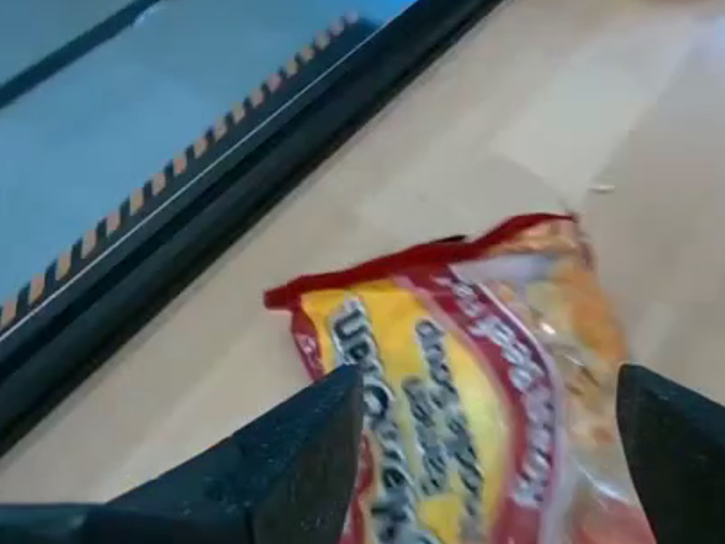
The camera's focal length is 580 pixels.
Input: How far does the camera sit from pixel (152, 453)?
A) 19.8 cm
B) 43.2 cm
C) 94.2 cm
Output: A)
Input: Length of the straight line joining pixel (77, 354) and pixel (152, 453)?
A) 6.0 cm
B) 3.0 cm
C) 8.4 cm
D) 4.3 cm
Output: D)
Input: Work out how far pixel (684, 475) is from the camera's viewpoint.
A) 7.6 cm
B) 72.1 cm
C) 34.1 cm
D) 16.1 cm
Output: A)
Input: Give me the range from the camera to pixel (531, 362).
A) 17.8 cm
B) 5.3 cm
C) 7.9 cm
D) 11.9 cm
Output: A)
